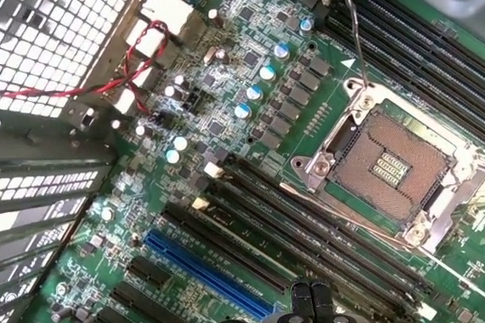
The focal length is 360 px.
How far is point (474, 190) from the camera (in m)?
0.198
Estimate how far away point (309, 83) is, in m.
0.205
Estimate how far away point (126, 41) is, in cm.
18.6
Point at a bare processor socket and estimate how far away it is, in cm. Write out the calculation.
Location: (393, 161)
Opposite edges: (351, 142), (431, 195)
Size in the image = sqrt((431 - 351)^2 + (195 - 142)^2) = 96 px
Physical size ≈ 5.7 cm
Depth = focal length * physical size / size in the image = 360 * 5.7 / 96 = 21.4 cm
